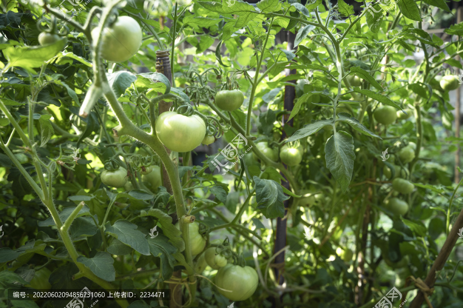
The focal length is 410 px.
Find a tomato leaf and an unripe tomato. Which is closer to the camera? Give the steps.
Tomato leaf: at (340, 157), depth ≈ 65.5 cm
Unripe tomato: at (120, 39), depth ≈ 48.6 cm
Comparison: 48.6 < 65.5
Closer to the camera: unripe tomato
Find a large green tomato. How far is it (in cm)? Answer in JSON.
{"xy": [180, 131], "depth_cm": 58.0}
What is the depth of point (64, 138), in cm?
93.3
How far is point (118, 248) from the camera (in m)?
0.724
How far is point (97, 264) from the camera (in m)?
0.672
